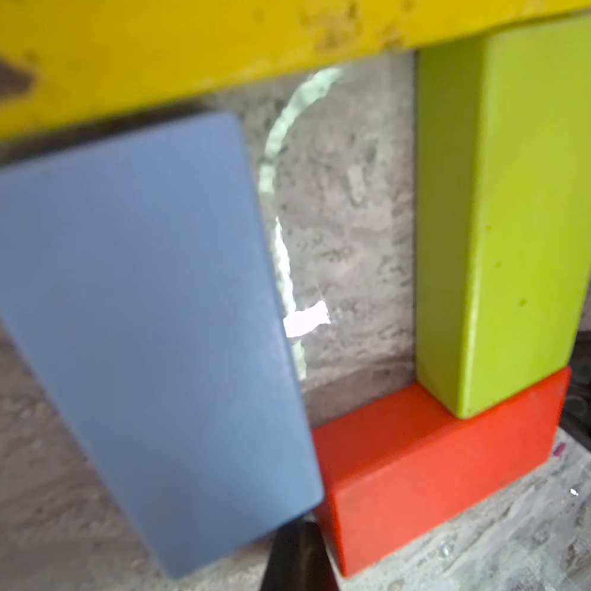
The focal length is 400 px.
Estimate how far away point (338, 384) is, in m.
0.082
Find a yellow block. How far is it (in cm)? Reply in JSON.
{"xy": [166, 41], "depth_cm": 3.6}
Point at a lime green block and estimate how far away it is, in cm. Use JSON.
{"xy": [515, 212], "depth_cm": 6.1}
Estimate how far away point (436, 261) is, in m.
0.069
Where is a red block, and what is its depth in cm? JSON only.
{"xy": [430, 476], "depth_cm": 8.2}
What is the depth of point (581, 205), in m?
0.066
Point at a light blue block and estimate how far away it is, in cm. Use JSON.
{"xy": [129, 336], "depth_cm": 4.5}
